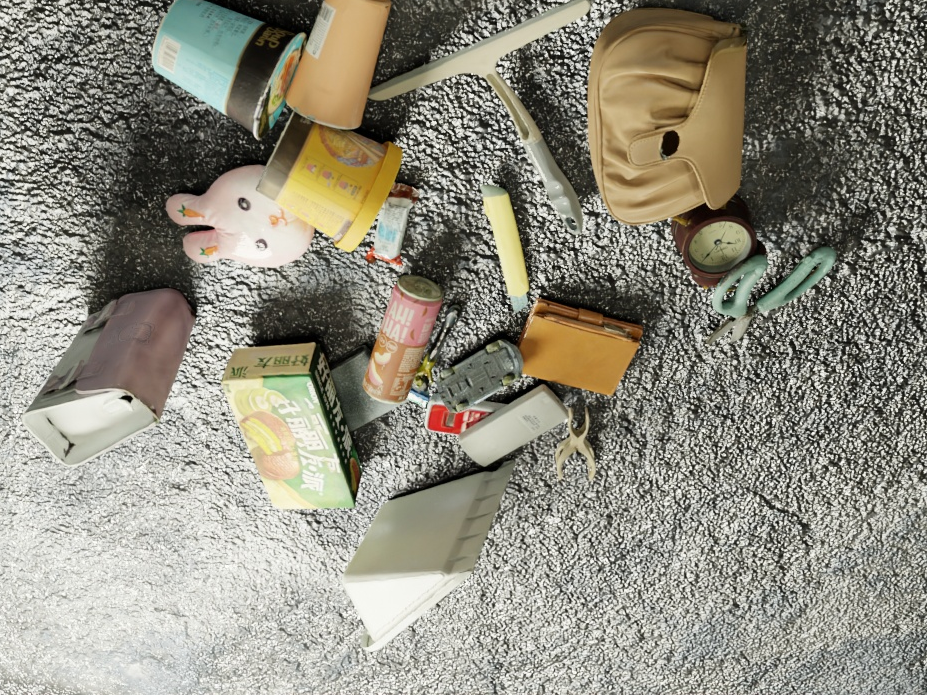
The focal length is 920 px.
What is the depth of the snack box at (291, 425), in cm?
115.1
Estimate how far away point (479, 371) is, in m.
1.08
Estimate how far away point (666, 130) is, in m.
0.83
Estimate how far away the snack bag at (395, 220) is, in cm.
100.6
